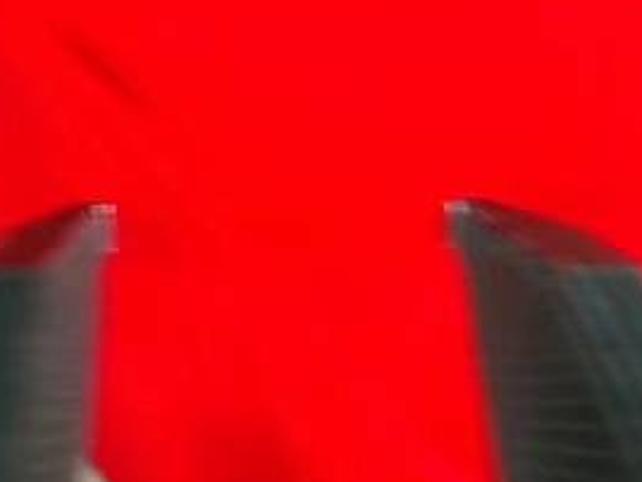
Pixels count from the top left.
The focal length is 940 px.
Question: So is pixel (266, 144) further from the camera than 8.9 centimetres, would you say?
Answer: Yes.

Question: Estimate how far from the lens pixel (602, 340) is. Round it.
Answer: Pixel (602, 340) sits about 7 centimetres away.

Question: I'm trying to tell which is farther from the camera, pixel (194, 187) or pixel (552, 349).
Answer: Pixel (194, 187) is the more distant one.

